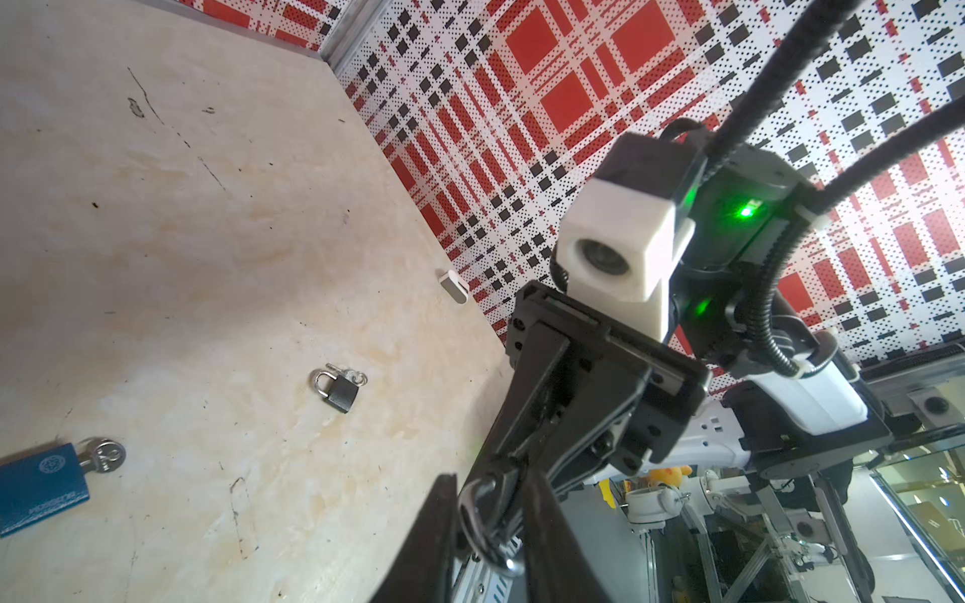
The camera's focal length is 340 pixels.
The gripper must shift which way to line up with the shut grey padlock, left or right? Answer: Easy: left.
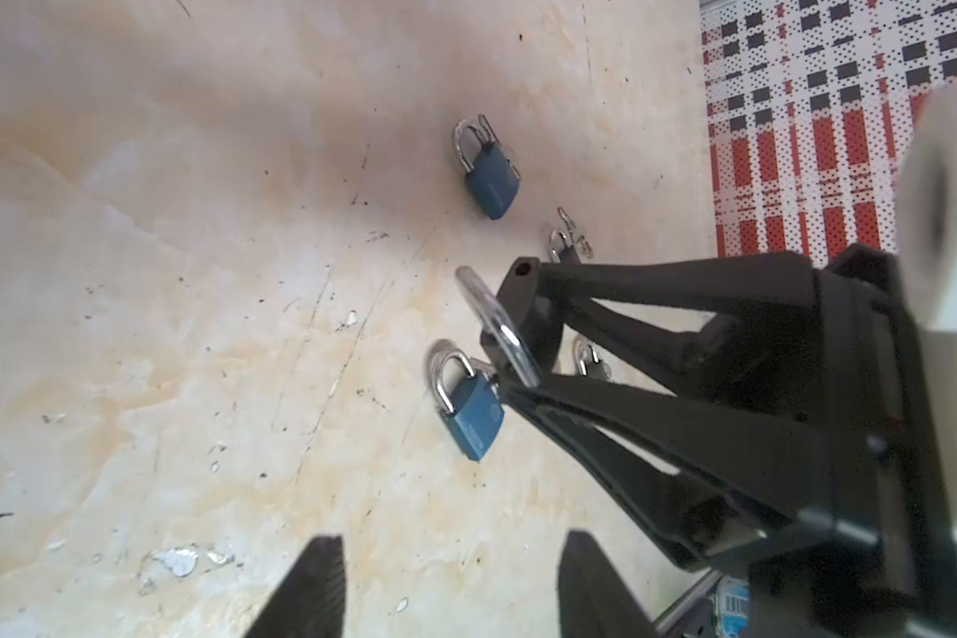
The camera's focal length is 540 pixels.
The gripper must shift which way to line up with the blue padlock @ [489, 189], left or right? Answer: Easy: right.
